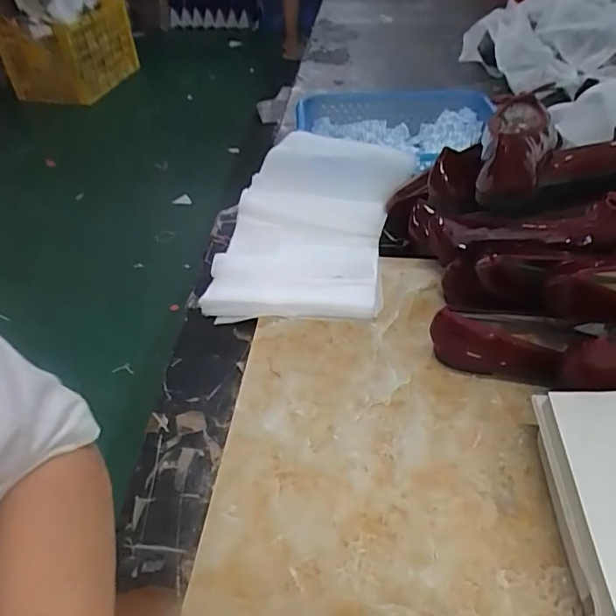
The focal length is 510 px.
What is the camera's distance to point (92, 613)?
0.924 feet

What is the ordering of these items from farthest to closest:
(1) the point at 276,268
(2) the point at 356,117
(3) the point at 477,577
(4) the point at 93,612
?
(2) the point at 356,117 > (1) the point at 276,268 > (3) the point at 477,577 > (4) the point at 93,612

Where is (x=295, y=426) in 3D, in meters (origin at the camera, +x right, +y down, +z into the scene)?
(-0.012, 0.111, 0.480)

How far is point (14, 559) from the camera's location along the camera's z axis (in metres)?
0.264

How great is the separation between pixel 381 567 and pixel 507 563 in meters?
0.094

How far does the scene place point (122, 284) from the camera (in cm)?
195.1

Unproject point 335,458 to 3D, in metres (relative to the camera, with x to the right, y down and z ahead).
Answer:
(0.024, 0.133, 0.454)

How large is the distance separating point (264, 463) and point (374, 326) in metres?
0.195

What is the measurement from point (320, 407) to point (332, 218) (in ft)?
1.009

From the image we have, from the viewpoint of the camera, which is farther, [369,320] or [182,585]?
[369,320]

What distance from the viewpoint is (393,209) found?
2.206 feet

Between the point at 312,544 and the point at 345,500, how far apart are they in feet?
0.150

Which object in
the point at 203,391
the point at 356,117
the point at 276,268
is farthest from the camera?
the point at 356,117

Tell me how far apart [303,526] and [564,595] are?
0.639 ft

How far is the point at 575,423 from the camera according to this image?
400 mm

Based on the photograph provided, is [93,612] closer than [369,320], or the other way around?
[93,612]

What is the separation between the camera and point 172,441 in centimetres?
48.6

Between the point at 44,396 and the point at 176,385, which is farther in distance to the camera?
the point at 176,385

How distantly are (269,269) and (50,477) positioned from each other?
1.282ft

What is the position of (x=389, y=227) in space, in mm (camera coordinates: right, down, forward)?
(112, -111, 701)

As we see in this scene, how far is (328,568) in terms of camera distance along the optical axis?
387 millimetres

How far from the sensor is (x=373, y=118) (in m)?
0.915

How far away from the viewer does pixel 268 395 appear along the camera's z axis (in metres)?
0.506
